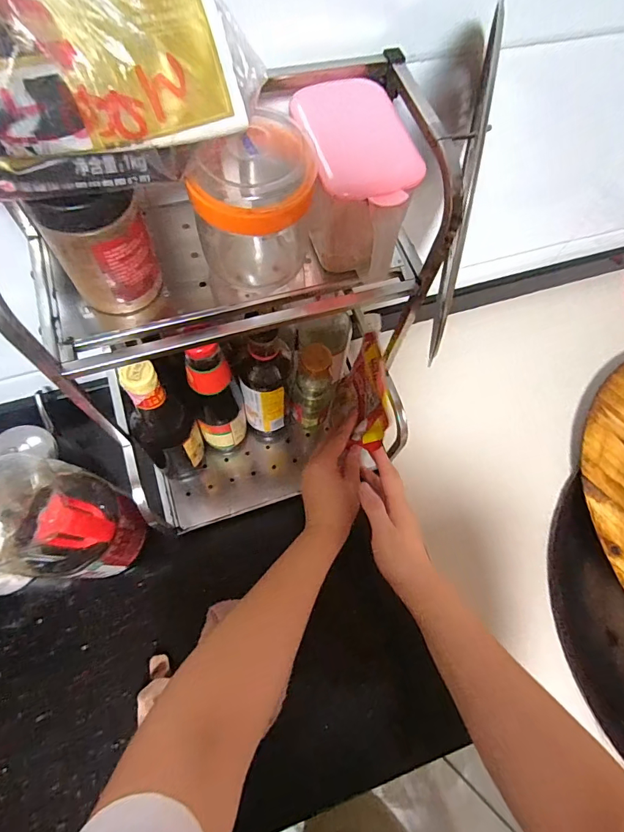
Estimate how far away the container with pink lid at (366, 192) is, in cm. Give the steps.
Opposite edges: (344, 78), (377, 281)
Real size ≈ 15.6 cm
Size in pixels = √((377 - 344)² + (281 - 78)²) = 206 px
Focal length ≈ 430 px
Depth = focal length · real size / size in pixels = 430 · 15.6 / 206 = 32.6 cm
